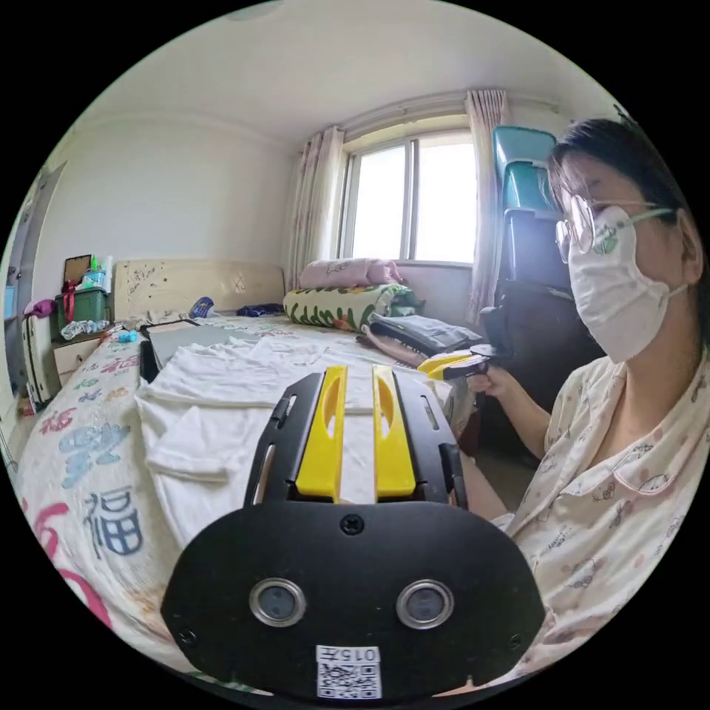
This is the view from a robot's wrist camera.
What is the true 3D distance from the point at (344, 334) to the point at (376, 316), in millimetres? ~472 mm.
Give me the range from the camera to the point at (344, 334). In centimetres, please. ~180.0 cm.
